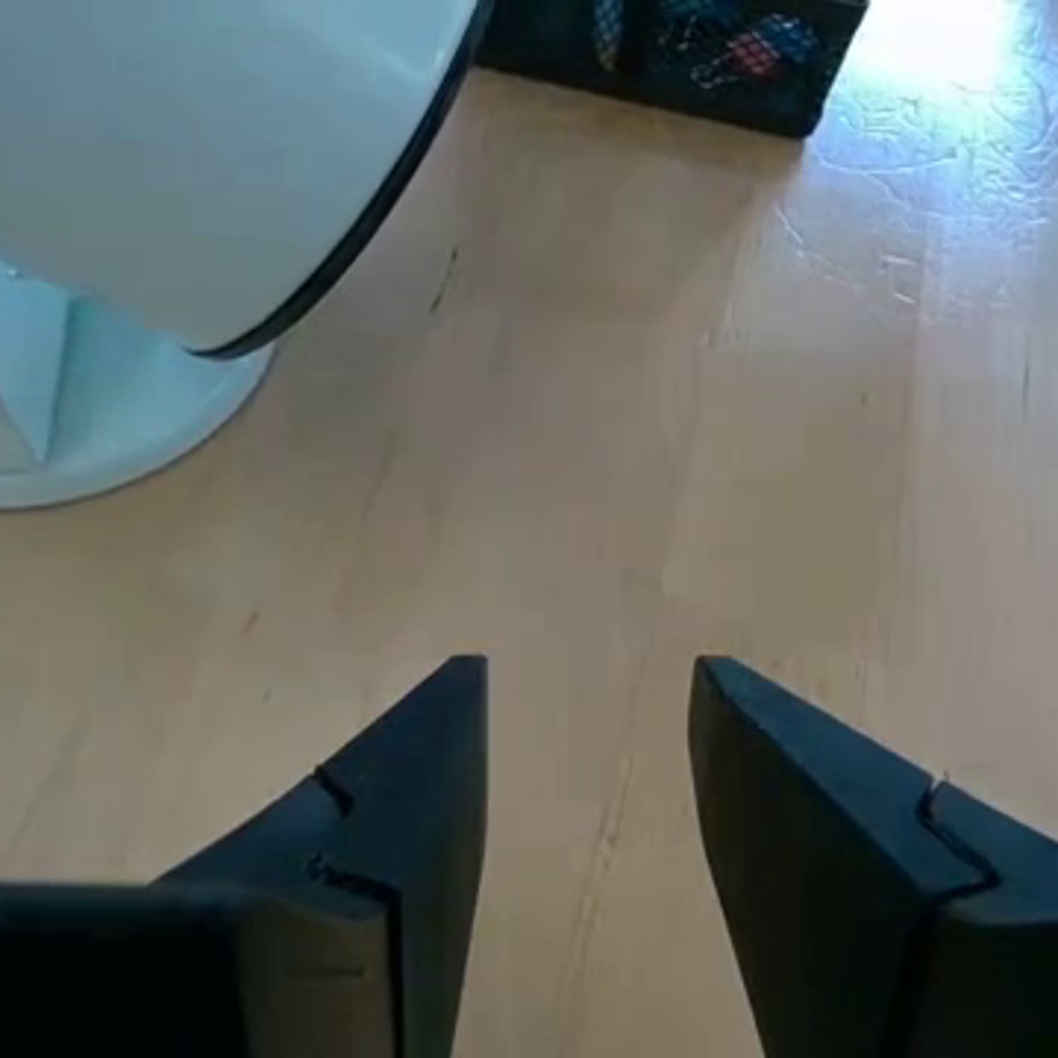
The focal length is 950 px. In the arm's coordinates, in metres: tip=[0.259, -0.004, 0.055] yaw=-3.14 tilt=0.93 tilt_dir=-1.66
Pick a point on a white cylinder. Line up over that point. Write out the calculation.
White cylinder: pixel (151, 145)
Going straight down, the gripper lands at: (500, 850)
Offset right in the picture: about -0.057 m
Offset up in the picture: about 0.069 m
Picture right, in the arm's axes = (cos(yaw), sin(yaw)) = (cos(-3.14), sin(-3.14)) = (-1.000, -0.002)
Picture up, in the arm's axes = (-sin(yaw), cos(yaw)) = (0.002, -1.000)
Move = offset right * picture right + offset up * picture up = -0.057 * (-1.000, -0.002) + 0.069 * (0.002, -1.000) = (0.057, -0.069) m
Goal = tip + move = (0.259, -0.004) + (0.057, -0.069) = (0.316, -0.073) m
Distance to move = sqrt(0.057^2 + (-0.069)^2) = 0.089 m
Lined up before the move (within 0.02 m)? 0.089 >= 0.02, so no
